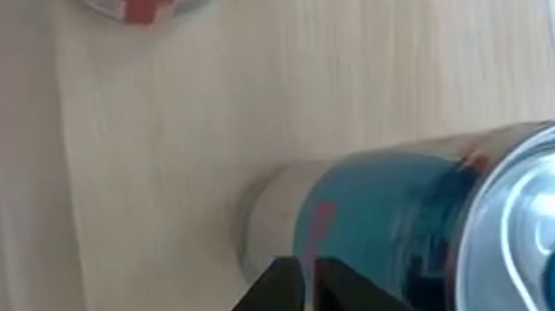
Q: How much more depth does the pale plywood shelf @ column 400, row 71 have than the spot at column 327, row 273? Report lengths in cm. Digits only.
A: 14.5
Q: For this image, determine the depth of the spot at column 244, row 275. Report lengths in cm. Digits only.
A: 21.7
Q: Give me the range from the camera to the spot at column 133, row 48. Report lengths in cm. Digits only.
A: 21.3
